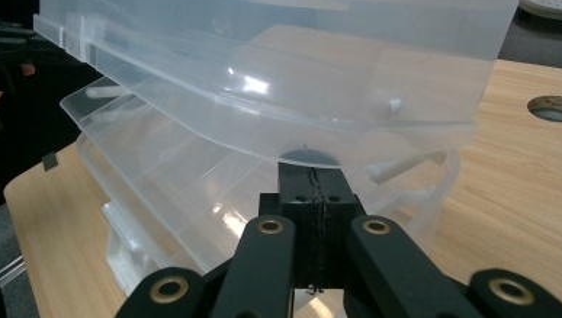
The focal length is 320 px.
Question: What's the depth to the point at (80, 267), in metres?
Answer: 0.331 metres

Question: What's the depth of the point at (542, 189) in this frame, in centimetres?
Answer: 28.5 centimetres

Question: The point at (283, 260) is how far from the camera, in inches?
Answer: 2.5 inches

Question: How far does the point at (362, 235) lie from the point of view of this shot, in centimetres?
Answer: 7.1 centimetres

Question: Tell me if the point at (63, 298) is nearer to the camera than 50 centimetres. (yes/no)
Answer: yes

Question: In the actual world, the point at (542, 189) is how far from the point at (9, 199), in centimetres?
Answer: 65.5 centimetres

